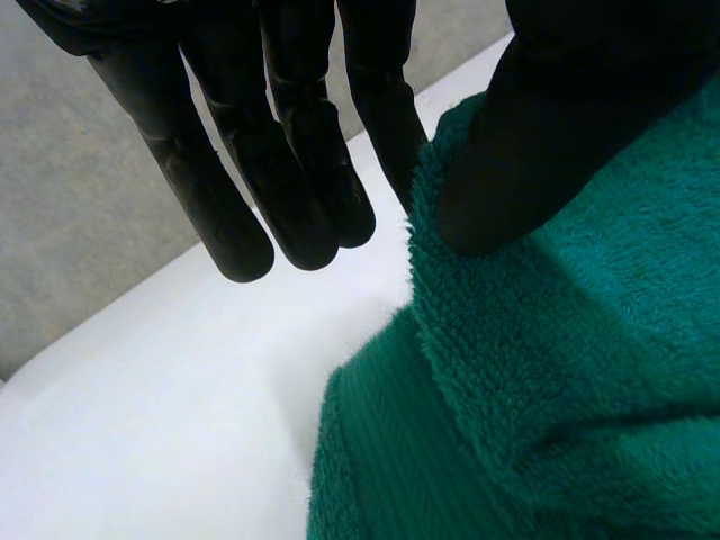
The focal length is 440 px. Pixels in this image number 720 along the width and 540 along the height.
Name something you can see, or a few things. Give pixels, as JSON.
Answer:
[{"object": "towel", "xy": [563, 384]}]

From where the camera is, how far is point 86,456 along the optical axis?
0.340 metres

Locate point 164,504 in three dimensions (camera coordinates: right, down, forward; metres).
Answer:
(-0.112, 0.132, 0.251)

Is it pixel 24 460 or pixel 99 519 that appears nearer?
pixel 99 519

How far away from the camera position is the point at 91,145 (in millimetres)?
580

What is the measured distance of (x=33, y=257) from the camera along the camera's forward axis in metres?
0.594

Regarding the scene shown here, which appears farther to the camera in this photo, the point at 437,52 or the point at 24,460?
the point at 437,52

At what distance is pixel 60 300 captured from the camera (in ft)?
2.046

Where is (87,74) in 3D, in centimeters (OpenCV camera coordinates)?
(-34.7, -25.2, 55.4)

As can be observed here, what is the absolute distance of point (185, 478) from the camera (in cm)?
26.0

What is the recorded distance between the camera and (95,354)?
507 mm

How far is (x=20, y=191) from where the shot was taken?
0.565m

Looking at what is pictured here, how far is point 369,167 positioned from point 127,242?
1.207 ft

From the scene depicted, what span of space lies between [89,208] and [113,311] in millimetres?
145

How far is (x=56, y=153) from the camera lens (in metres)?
0.568

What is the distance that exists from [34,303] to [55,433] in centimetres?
29.7

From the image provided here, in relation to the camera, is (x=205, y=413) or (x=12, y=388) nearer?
(x=205, y=413)

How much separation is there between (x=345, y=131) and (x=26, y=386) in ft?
1.850
